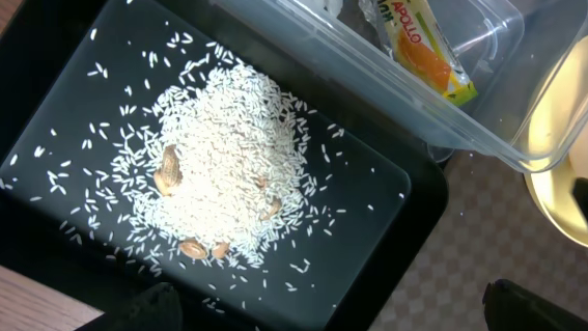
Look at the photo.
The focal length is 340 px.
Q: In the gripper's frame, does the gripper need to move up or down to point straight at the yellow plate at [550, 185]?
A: down
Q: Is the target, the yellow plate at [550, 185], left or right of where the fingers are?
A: right
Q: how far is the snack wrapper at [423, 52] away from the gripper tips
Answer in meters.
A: roughly 0.204 meters
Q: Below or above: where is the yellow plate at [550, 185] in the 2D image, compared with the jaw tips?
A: above
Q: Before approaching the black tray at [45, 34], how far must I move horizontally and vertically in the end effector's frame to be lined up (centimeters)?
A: left 16.9 centimeters; up 6.3 centimeters
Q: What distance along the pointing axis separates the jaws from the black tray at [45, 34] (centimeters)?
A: roughly 14.5 centimeters
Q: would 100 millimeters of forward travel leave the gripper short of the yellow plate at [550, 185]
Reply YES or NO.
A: YES
